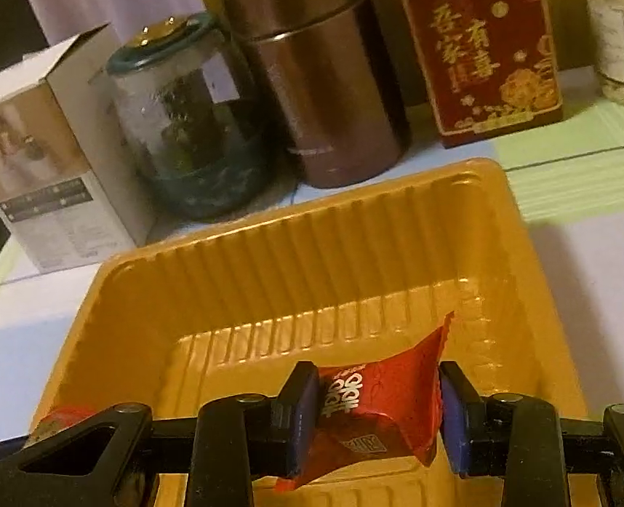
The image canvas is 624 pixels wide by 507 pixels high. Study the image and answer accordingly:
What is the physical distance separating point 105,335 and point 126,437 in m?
0.267

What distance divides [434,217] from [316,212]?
6.8 centimetres

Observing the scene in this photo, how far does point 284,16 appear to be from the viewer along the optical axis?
14.42 inches

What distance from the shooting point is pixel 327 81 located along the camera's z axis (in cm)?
39.5

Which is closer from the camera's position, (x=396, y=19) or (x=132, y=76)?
(x=132, y=76)

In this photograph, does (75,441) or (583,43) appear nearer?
(75,441)

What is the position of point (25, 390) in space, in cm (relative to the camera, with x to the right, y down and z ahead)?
(-23.1, 10.9, 38.5)

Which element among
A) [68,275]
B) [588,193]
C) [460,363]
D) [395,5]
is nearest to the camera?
[460,363]

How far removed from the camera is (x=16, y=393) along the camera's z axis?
387 mm

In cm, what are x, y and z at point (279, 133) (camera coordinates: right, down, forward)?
(-2.8, -9.9, 44.6)

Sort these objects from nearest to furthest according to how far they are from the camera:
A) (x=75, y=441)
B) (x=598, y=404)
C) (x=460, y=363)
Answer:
(x=75, y=441), (x=598, y=404), (x=460, y=363)

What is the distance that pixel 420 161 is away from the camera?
434mm

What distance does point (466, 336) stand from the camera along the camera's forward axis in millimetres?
289

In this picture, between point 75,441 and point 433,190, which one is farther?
point 433,190

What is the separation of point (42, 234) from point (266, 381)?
0.290m

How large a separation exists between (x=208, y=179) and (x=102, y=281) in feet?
0.436

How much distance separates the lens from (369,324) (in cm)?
32.2

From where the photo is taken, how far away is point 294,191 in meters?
0.468

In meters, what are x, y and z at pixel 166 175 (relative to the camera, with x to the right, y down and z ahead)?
(-0.121, -0.064, 0.440)

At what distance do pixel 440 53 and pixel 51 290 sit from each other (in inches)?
15.89

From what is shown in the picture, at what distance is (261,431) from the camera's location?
0.096m

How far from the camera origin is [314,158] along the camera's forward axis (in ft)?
1.425

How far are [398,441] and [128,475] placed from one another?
2.93 inches
